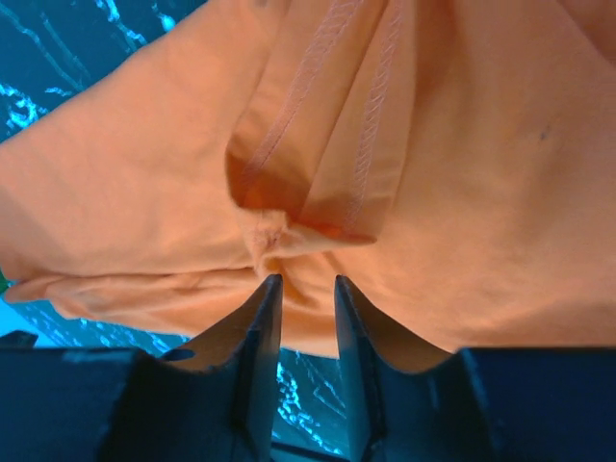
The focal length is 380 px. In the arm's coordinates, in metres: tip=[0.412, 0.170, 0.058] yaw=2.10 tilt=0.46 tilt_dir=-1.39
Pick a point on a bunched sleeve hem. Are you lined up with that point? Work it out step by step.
Bunched sleeve hem: pixel (327, 144)
Where the gripper would land: (326, 253)
Gap right in the picture ≈ -0.007 m
Gap up in the picture ≈ 0.042 m
Picture right, in the arm's axes = (cos(yaw), sin(yaw)) = (cos(2.10), sin(2.10)) = (-0.505, 0.863)
Picture up, in the arm's axes = (-sin(yaw), cos(yaw)) = (-0.863, -0.505)
Move = gap right · picture right + gap up · picture up = -0.007 · (-0.505, 0.863) + 0.042 · (-0.863, -0.505) = (-0.033, -0.027) m
Goal = tip + move = (0.412, 0.170) + (-0.033, -0.027) = (0.379, 0.143) m
Length of the move = √((-0.033)² + (-0.027)²) = 0.043 m
Lined up (within 0.02 m)? 0.043 ≥ 0.02, so no
